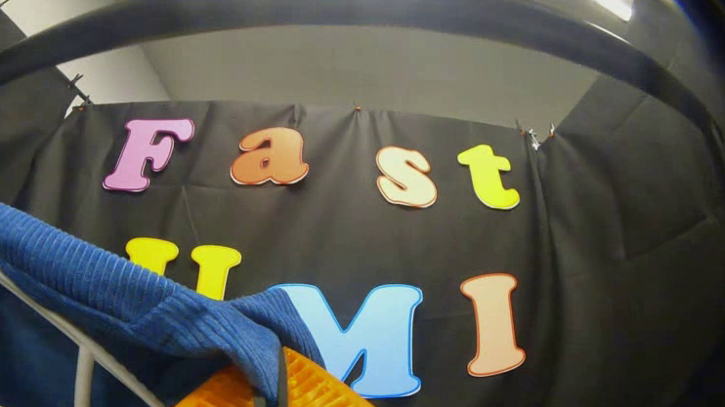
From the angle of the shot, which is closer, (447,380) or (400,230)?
(447,380)

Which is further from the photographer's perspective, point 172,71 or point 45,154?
point 172,71

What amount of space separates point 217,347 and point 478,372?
0.67 meters

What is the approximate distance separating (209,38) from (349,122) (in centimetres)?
179.5

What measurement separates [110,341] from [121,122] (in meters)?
1.16

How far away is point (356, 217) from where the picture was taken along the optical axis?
0.80 meters

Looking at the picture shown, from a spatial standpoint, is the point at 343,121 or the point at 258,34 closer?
the point at 343,121

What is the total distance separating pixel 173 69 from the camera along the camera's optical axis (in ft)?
6.96

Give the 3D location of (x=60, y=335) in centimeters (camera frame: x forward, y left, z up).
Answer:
(9.4, 15.4, -8.5)

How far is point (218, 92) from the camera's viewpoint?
2.46 m

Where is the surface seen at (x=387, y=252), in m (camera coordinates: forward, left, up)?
(0.742, -0.063, -0.130)

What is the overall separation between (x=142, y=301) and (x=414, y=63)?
2594 mm

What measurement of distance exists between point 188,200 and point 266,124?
40.4 cm

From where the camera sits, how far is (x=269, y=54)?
7.020ft

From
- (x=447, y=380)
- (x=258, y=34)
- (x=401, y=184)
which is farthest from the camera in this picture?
(x=258, y=34)

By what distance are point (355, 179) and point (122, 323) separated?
80.5 cm

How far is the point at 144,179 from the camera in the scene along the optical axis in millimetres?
761

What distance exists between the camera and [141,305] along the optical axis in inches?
3.84

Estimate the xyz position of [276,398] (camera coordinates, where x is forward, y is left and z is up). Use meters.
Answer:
(0.092, 0.026, -0.082)

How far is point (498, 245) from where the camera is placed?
78.0 centimetres

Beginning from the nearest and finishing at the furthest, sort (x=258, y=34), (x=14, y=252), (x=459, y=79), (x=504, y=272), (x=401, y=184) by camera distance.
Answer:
(x=14, y=252)
(x=504, y=272)
(x=401, y=184)
(x=258, y=34)
(x=459, y=79)

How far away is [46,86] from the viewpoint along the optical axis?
668 mm

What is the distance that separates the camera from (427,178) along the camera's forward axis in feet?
2.99
